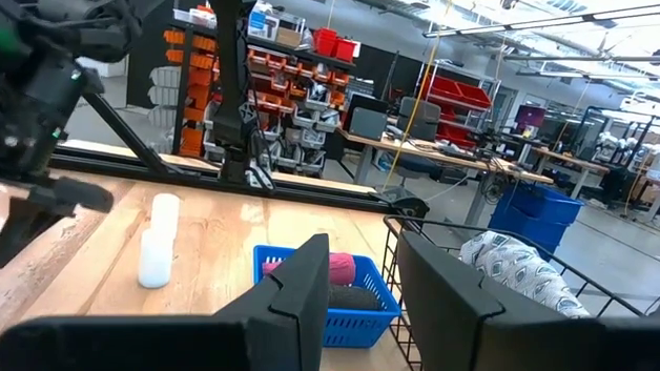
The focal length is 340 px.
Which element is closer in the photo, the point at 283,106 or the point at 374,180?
the point at 283,106

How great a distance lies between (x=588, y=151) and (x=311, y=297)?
5677 millimetres

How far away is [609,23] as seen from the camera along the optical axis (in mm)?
4167

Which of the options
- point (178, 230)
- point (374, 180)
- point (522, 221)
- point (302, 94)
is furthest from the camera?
point (374, 180)

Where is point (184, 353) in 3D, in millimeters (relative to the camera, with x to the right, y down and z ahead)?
(-15, 18, 36)

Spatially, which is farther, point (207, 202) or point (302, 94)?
point (302, 94)

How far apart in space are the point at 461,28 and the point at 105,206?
16.699 ft

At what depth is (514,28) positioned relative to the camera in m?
4.432

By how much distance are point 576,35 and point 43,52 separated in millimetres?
5663

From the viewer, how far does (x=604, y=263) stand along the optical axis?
10.290 ft

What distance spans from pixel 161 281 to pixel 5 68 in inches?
9.69

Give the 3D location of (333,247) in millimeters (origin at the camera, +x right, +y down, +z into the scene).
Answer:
(6, 106, 579)

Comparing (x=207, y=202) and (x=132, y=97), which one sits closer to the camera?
(x=207, y=202)

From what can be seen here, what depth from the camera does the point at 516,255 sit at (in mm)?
380

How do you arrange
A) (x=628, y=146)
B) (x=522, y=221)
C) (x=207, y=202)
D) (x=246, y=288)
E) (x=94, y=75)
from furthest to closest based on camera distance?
(x=628, y=146) → (x=522, y=221) → (x=207, y=202) → (x=246, y=288) → (x=94, y=75)

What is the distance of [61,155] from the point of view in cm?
63.0

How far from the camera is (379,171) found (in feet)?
11.279

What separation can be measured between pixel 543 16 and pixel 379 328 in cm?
531.9

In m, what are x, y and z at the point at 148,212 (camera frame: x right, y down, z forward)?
(-0.289, 0.044, 0.539)

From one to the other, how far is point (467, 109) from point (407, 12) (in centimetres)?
179.1

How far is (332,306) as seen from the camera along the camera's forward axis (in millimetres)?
346

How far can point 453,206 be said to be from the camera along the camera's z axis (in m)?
3.552

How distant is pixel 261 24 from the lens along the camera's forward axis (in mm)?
1987
